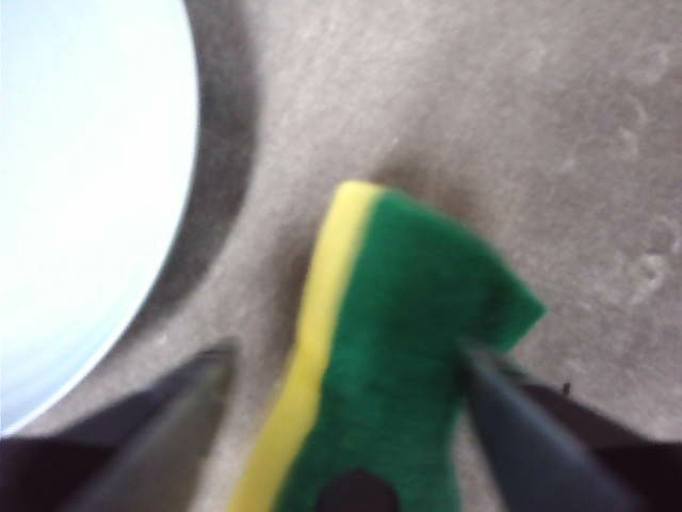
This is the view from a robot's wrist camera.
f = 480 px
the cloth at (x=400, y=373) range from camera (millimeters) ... 132
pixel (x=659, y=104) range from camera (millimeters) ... 146
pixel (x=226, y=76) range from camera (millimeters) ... 148
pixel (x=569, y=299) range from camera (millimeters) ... 146
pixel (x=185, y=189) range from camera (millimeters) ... 133
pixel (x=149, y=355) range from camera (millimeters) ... 147
